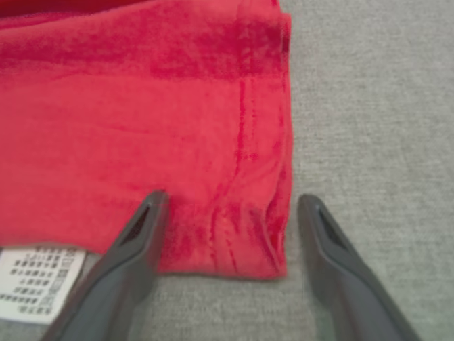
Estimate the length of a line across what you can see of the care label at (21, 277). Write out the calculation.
Real span ≈ 2.1 cm
Edges: (16, 321), (26, 247)
Apparent span = √((26 - 16)² + (321 - 247)²) = 75 px
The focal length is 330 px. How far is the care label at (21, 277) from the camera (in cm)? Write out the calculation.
Distance = focal length · real span / apparent span = 330 · 2.1 / 75 = 9.2 cm
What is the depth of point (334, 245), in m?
0.08
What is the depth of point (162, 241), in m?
0.09
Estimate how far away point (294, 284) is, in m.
0.09
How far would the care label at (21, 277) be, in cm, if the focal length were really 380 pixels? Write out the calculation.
Distance = focal length · real span / apparent span = 380 · 2.1 / 75 = 10.6 cm
